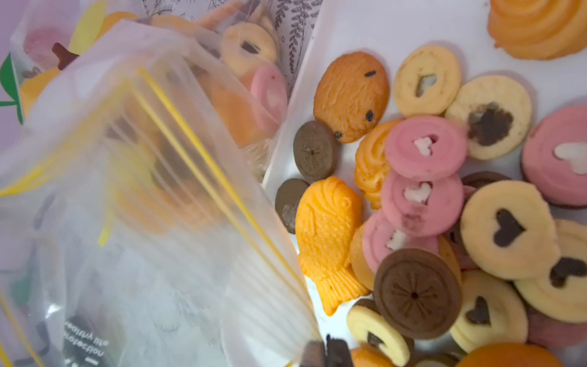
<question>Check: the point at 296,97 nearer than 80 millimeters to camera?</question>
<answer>No.</answer>
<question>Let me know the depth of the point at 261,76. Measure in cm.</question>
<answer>The point at 261,76 sits about 17.1 centimeters away.</answer>
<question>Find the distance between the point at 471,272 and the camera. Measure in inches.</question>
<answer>4.6 inches from the camera.</answer>
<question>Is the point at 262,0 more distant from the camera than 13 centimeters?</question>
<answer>Yes.</answer>
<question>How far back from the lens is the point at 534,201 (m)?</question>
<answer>I'd say 0.096 meters.</answer>
